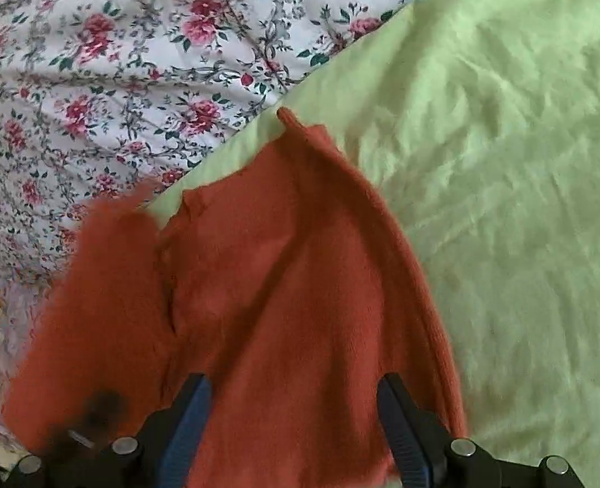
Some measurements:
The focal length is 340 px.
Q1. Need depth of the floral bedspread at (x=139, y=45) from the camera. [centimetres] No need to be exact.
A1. Looks like 24 centimetres.

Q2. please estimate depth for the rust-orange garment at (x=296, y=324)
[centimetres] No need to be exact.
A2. 22 centimetres or so.

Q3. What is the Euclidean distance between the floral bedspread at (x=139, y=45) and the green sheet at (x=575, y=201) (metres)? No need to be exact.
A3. Estimated: 0.33 metres.

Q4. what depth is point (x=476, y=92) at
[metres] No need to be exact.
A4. Maybe 0.19 metres.

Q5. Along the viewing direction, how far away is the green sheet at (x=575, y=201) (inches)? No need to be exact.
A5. That's 5 inches.

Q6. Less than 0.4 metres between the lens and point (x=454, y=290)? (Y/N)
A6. Y

